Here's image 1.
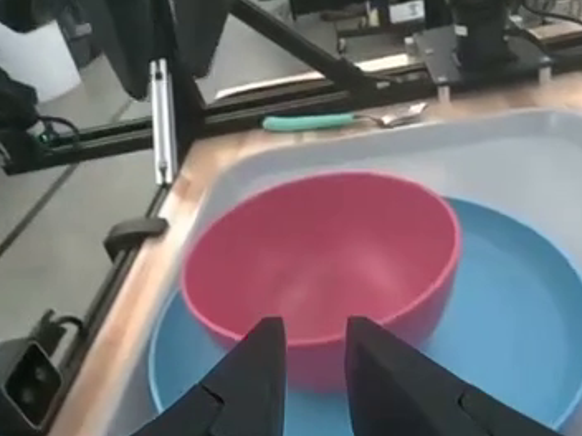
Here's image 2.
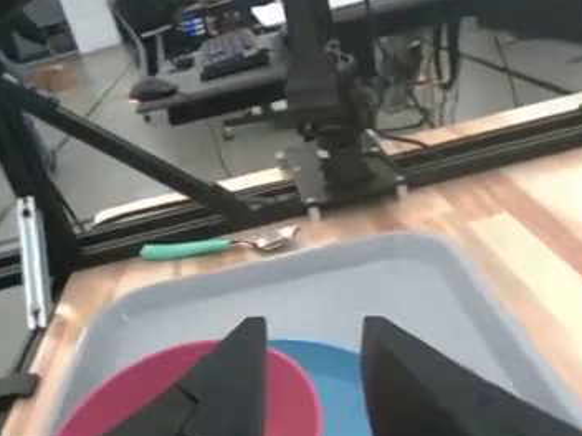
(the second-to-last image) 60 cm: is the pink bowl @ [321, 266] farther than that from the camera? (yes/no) no
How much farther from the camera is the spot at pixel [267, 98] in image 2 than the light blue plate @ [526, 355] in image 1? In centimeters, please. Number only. 87.4
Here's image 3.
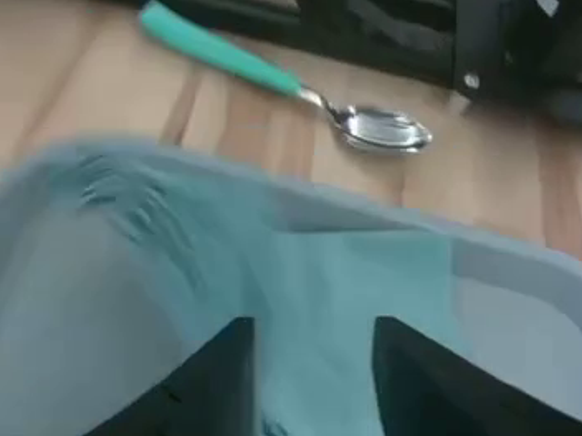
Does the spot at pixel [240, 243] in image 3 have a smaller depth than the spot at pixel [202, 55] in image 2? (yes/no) yes
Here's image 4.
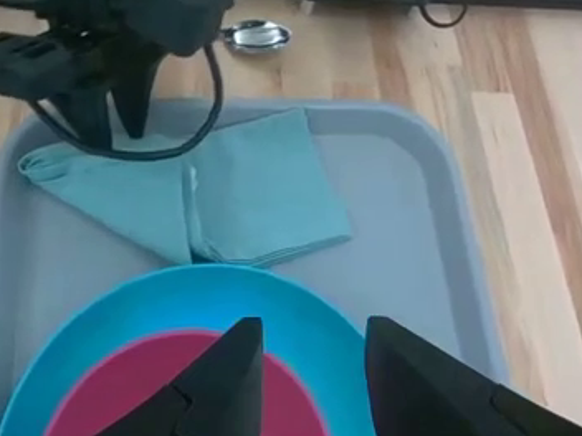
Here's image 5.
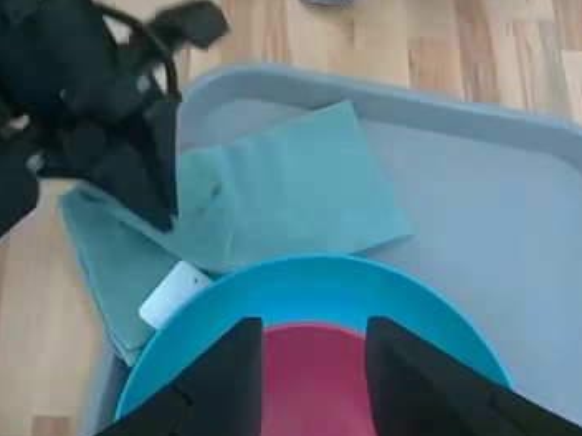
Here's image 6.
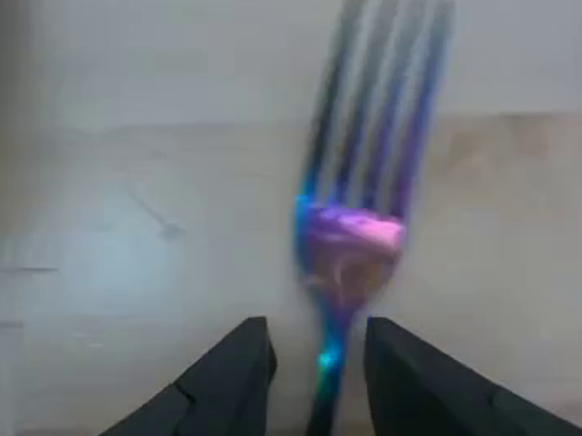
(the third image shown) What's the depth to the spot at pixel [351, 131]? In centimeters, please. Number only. 33.1
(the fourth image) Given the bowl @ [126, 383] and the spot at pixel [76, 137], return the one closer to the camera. bowl @ [126, 383]
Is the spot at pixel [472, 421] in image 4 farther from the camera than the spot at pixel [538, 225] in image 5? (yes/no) no
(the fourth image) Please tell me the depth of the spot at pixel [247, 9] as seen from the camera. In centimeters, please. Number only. 50.4
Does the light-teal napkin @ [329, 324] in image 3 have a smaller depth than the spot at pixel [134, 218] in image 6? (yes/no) no
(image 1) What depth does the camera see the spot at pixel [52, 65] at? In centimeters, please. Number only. 392.4
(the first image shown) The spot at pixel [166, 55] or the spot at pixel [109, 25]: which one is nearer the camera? spot at pixel [109, 25]
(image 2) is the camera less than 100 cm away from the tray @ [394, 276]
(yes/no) yes
